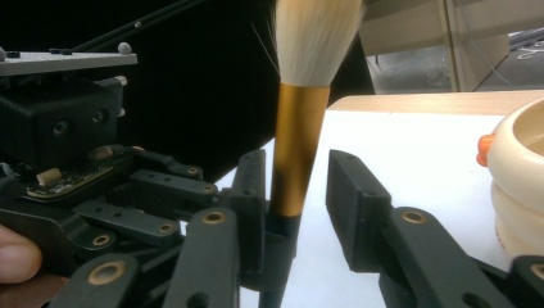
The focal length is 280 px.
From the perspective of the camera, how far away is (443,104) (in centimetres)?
42.6

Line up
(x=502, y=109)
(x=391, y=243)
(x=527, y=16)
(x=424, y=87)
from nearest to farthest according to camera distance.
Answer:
(x=391, y=243)
(x=502, y=109)
(x=527, y=16)
(x=424, y=87)

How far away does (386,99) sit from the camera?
1.712ft

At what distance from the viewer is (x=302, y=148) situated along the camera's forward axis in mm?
96

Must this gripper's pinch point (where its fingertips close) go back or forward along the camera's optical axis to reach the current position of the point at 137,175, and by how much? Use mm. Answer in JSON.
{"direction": "forward", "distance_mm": 35}

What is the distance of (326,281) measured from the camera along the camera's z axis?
246 millimetres

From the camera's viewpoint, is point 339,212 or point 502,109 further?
point 502,109

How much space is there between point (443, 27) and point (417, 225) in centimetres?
167.9

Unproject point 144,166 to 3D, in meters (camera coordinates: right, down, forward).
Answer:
(-0.072, 0.007, 0.158)

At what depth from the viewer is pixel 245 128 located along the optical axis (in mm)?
1304

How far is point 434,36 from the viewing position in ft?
4.706

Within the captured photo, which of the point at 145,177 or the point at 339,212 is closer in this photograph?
the point at 339,212

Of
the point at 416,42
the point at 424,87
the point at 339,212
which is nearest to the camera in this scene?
the point at 339,212

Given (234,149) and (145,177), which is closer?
(145,177)

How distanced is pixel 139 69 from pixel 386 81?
1.779 m

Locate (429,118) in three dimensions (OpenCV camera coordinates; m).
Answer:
(0.216, -0.048, 0.382)

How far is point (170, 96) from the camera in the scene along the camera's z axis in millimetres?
1107

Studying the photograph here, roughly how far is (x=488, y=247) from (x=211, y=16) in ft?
4.032

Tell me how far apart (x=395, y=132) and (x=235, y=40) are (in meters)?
1.015

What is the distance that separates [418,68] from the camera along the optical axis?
6.706ft

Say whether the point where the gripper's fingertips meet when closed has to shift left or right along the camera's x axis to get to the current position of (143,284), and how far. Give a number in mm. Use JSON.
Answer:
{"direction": "left", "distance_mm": 36}

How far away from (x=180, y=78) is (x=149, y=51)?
145 mm

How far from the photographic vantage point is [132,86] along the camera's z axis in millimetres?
1039

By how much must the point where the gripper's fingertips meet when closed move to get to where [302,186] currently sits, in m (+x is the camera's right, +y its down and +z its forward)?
(0.002, 0.005, -0.011)

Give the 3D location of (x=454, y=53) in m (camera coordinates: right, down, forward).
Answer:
(0.931, -0.512, 1.408)

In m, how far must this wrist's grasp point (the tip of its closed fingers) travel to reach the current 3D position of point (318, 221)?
0.215

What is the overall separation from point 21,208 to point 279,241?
0.328 feet
